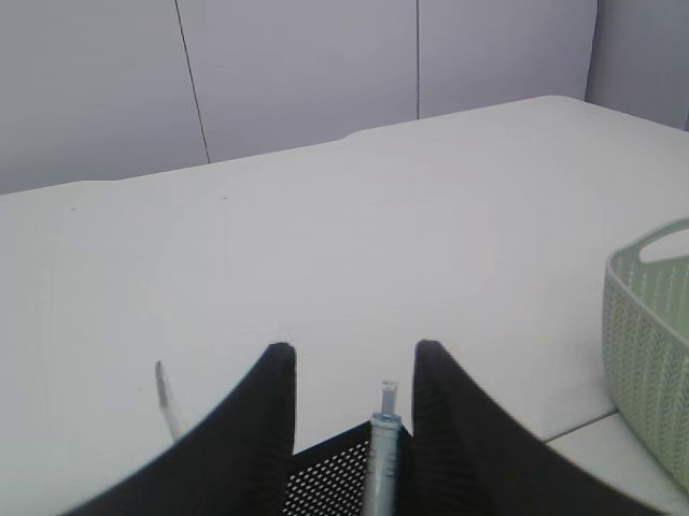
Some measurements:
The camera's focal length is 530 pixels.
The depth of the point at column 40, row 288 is 48 centimeters.
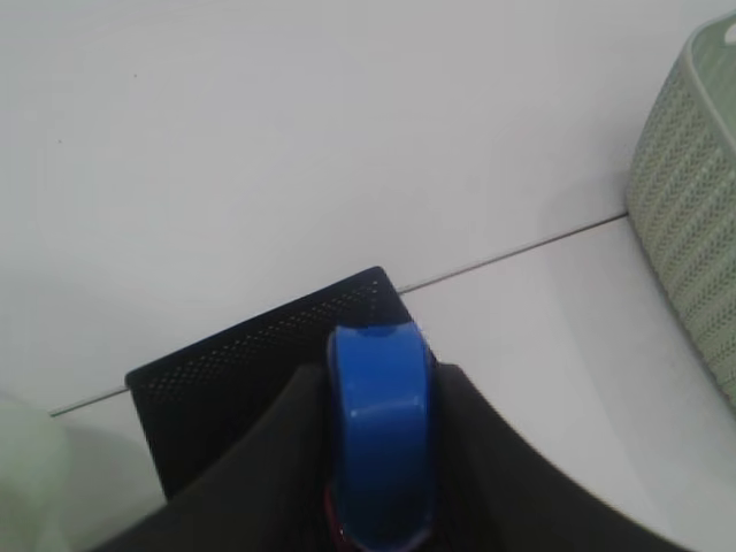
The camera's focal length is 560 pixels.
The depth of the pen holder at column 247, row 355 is 15 centimeters.
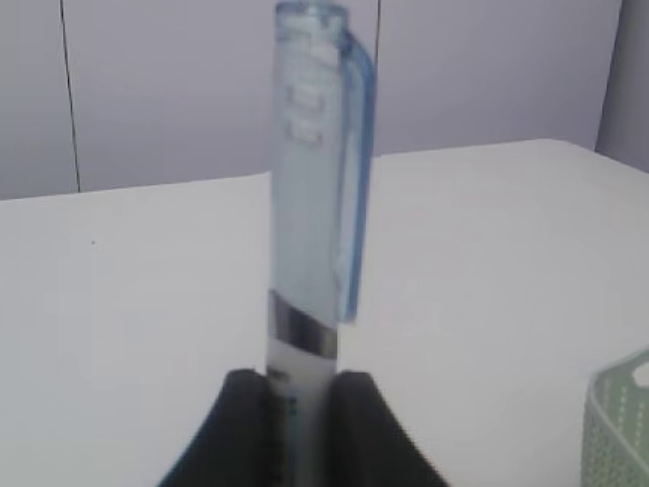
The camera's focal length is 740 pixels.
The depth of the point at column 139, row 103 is 81 centimeters.
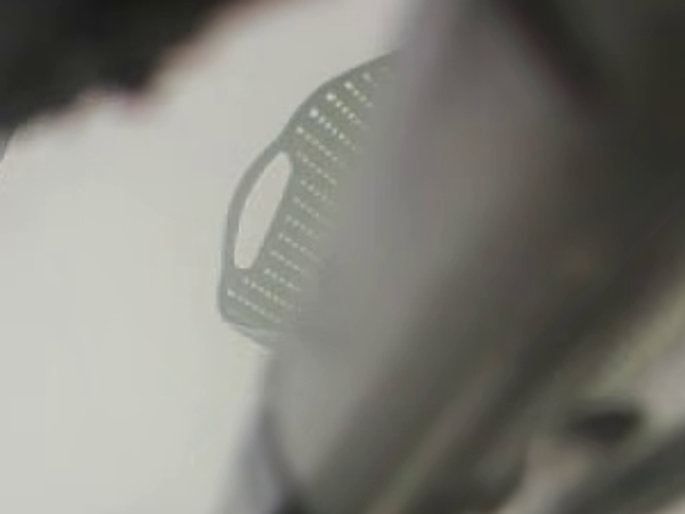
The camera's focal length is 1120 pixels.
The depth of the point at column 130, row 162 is 89 centimeters.
